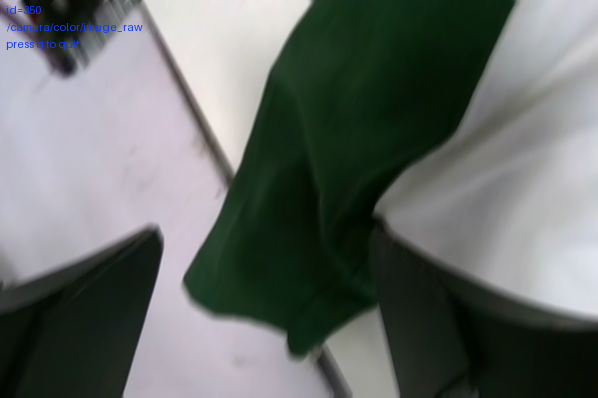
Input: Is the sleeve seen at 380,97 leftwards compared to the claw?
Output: No
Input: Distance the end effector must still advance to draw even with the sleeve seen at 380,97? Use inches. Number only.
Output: 1.8
